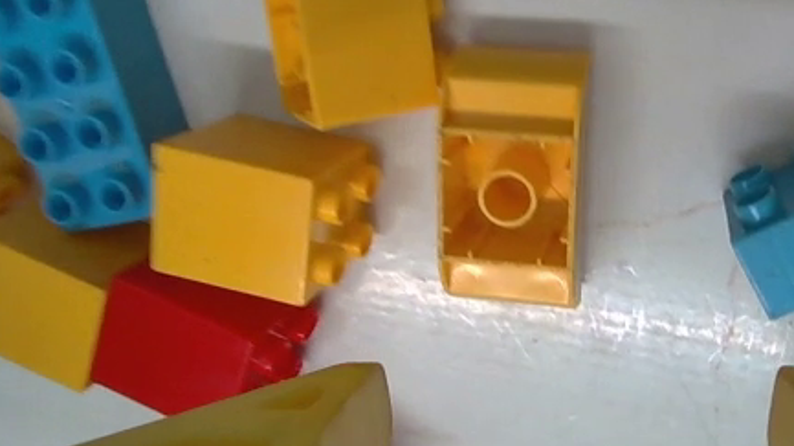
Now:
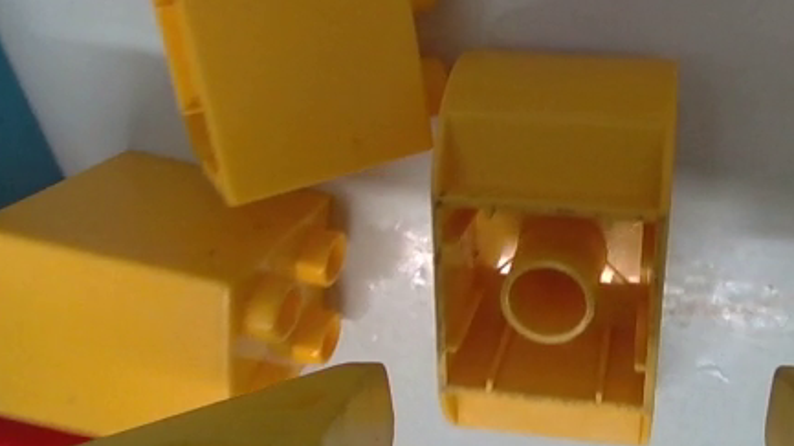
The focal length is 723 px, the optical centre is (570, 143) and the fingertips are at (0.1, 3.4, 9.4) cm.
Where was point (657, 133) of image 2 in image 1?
[575, 90]
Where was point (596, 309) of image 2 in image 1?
[540, 209]
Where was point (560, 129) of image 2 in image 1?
[515, 87]
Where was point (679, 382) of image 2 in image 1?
[602, 276]
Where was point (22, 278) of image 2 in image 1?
[184, 176]
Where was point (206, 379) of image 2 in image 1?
[293, 243]
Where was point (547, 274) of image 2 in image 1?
[507, 181]
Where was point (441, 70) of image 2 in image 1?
[444, 56]
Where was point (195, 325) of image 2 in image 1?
[289, 206]
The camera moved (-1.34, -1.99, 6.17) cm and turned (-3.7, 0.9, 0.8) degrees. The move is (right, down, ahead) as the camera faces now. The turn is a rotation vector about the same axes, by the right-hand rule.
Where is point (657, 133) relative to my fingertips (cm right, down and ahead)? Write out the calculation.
Match in image 1: (575, 90)
Lens distortion: small
Without the rotation = (575, 90) rotated by (3.7, -0.9, -0.8) degrees = (563, 43)
Shift in x = 563 − 657 = -94 px
Pixels from centre = 563 − 570 = -7 px
Depth = (focal length × move right − pixels from centre × move ahead) ÷ shift = (723 × (-1.34) − (-7) × 6.17) ÷ (-94) = (-968.82 − (-43.19)) ÷ (-94) = -925.63 ÷ (-94) = 9.8 cm
Right of the camera = (x − centre x) × depth ÷ focal length = (657 − 570) × 9.8 ÷ 723 = 1.2 cm
Down from the camera = (y − centre y) × depth ÷ focal length = (133 − 143) × 9.8 ÷ 723 = -0.1 cm
Offset = (right, down, depth) − fingertips = (1.2, -0.1, 9.8) − (0.1, 3.4, 9.4) = (1.1, -3.5, 0.4) cm
Would the fingertips close on that exact spot? no
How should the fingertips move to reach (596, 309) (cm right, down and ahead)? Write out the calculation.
Match in image 1: (540, 209)
Lens distortion: small
Without the rotation = (540, 209) rotated by (3.7, -0.9, -0.8) degrees = (529, 163)
Shift in y = 163 − 309 = -146 px
Pixels from centre = 163 − 143 = 20 px
Depth = (focal length × move down − pixels from centre × move ahead) ÷ shift = (723 × (-1.99) − 20 × 6.17) ÷ (-146) = (-1438.77 − 123.4) ÷ (-146) = -1562.17 ÷ (-146) = 10.7 cm
Right of the camera = (x − centre x) × depth ÷ focal length = (596 − 570) × 10.7 ÷ 723 = 0.4 cm
Down from the camera = (y − centre y) × depth ÷ focal length = (309 − 143) × 10.7 ÷ 723 = 2.5 cm
Offset = (right, down, depth) − fingertips = (0.4, 2.5, 10.7) − (0.1, 3.4, 9.4) = (0.3, -0.9, 1.3) cm
Would the fingertips close on that exact spot? no
